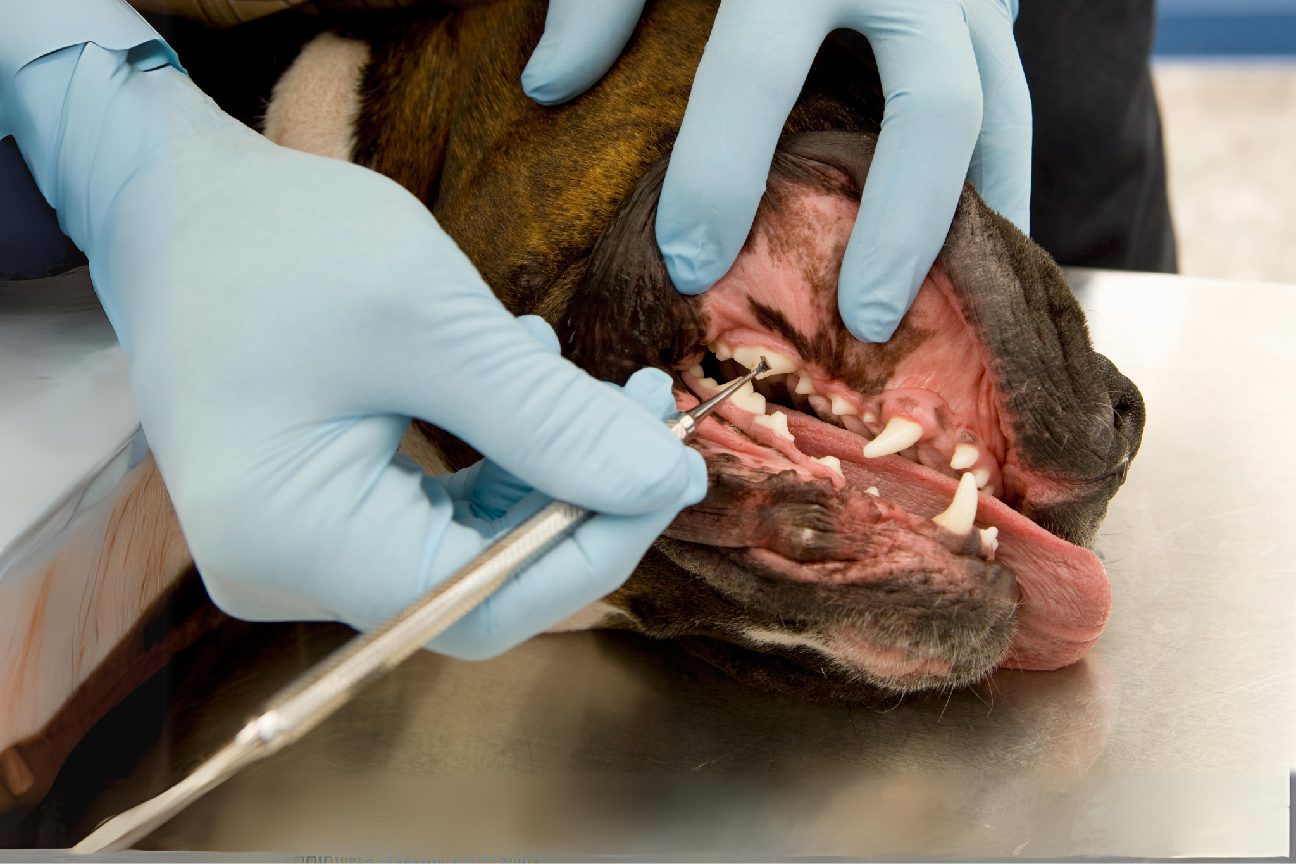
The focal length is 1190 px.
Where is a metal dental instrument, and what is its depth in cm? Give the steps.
Pixel: (372, 653)
Edge pixels: (71, 850), (766, 368)
Apparent size = √((766 − 71)² + (850 − 368)²) = 846 px
Actual size ≈ 15.5 cm
Depth = focal length × actual size ÷ apparent size = 1190 × 15.5 ÷ 846 = 21.8 cm
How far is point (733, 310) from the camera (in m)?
0.31
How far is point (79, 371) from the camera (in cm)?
30.0
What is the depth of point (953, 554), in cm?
29.0
